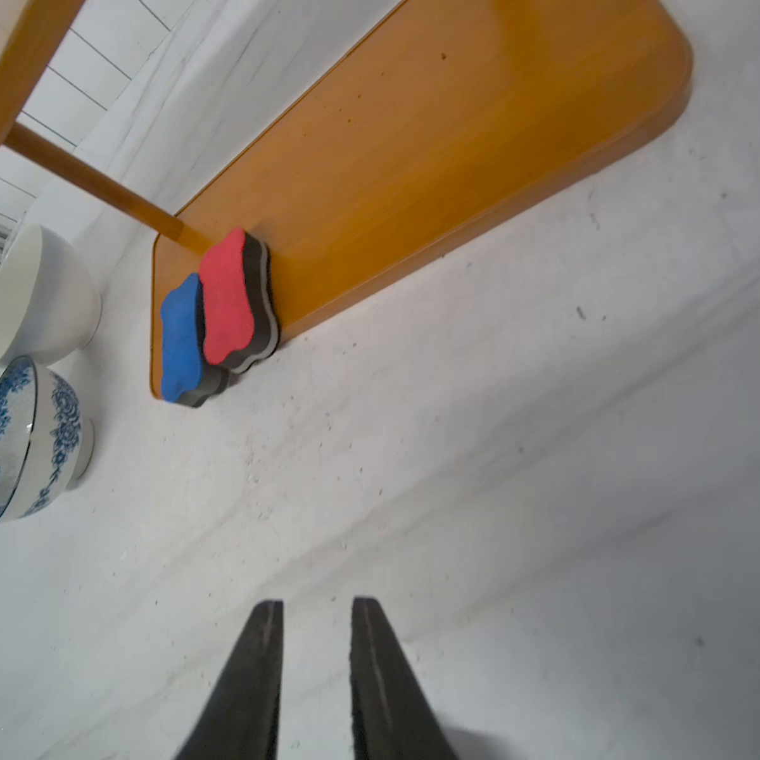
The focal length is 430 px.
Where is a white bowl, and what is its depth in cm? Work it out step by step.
Pixel: (43, 310)
Edges: (31, 356), (64, 240)
Span in pixels = √((64 − 31)² + (356 − 240)²) = 121 px
True span ≈ 9.5 cm
Distance = focal length × true span ÷ span in pixels = 430 × 9.5 ÷ 121 = 33.8 cm
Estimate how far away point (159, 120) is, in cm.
41.3
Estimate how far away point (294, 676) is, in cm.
18.4
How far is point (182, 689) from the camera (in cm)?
22.3
